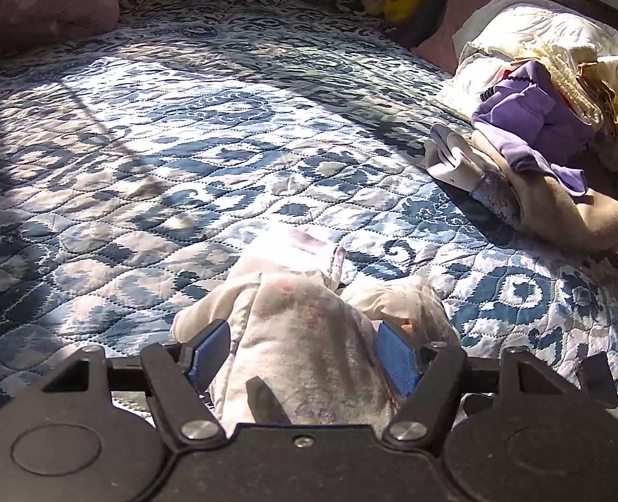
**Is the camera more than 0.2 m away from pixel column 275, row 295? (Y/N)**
N

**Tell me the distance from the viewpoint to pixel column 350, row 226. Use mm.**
393 mm

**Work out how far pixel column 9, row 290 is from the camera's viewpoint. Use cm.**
23.5 cm

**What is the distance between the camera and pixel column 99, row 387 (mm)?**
69 mm

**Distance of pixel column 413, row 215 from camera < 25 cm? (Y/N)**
N

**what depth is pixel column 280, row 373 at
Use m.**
0.153 m

